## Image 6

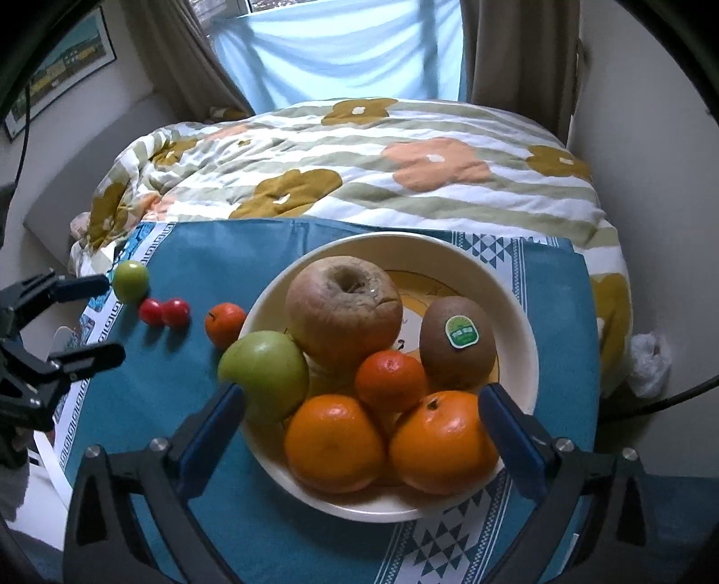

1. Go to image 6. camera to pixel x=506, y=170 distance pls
23.1 inches
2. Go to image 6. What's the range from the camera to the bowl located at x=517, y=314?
6.4 inches
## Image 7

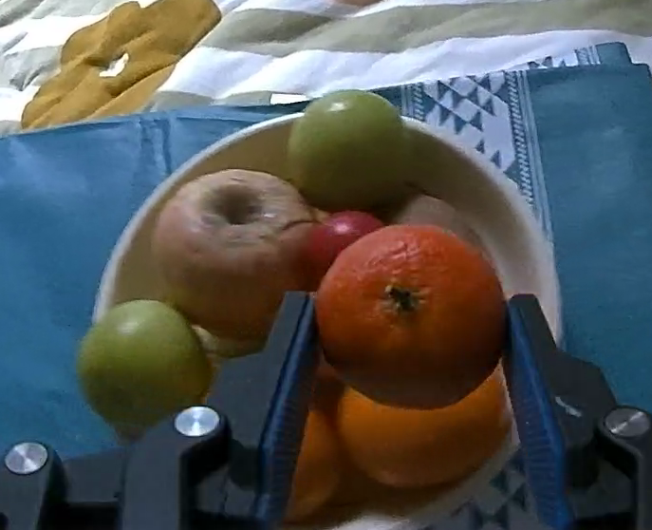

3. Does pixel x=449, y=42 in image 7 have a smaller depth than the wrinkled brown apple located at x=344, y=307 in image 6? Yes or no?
No
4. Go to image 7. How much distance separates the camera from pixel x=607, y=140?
10.5 inches
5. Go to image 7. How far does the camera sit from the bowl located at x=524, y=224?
9.1 inches
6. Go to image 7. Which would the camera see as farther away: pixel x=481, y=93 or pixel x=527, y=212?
Pixel x=481, y=93
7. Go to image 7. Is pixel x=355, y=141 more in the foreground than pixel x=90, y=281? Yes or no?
Yes
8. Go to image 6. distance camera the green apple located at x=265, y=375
5.2 inches
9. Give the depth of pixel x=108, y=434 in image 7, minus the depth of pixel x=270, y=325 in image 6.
2.6 inches
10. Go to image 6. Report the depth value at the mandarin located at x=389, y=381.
5.1 inches
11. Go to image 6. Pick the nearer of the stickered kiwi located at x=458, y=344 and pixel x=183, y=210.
The stickered kiwi located at x=458, y=344
